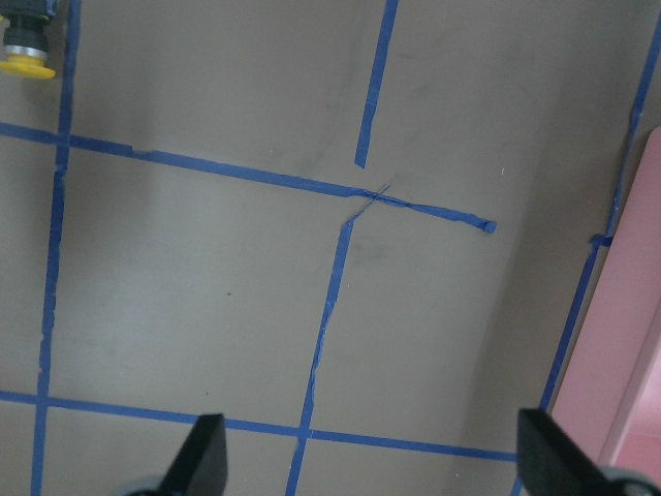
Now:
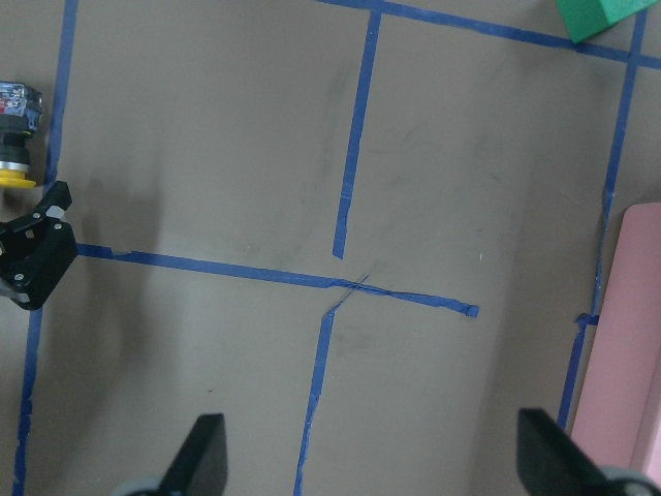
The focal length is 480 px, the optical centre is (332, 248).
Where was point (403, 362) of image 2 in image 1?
[418, 273]
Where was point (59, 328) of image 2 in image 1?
[80, 225]
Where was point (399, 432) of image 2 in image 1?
[409, 340]
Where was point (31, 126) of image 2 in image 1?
[49, 10]
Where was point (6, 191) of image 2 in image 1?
[24, 81]
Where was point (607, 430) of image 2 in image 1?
[612, 344]
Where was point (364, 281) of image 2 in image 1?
[384, 192]
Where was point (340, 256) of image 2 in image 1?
[362, 165]
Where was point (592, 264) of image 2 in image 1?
[611, 184]
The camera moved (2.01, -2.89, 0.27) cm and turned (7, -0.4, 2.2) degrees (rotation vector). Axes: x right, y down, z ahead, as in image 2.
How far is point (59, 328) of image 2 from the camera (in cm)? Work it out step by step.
Same point in image 1: (80, 225)
Lens distortion: small
With the camera's turn undone = (80, 225) rotated by (-7, 0.4, -2.2) degrees = (84, 293)
Shift in y = 293 - 328 = -35 px
Pixels from centre = 293 - 248 = 45 px
Depth = (focal length * move down - pixels from centre * move ahead) / shift = (480 * (-2.89) - 45 * 0.27) / (-35) = (-1387.2 - 12.15) / (-35) = -1399.35 / (-35) = 40.0 cm
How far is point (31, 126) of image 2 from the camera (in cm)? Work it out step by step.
Same point in image 1: (49, 10)
Lens distortion: small
With the camera's turn undone = (49, 10) rotated by (-7, 0.4, -2.2) degrees = (60, 90)
Shift in y = 90 - 126 = -36 px
Pixels from centre = 90 - 248 = -158 px
Depth = (focal length * move down - pixels from centre * move ahead) / shift = (480 * (-2.89) - (-158) * 0.27) / (-36) = (-1387.2 - (-42.66)) / (-36) = -1344.54 / (-36) = 37.3 cm
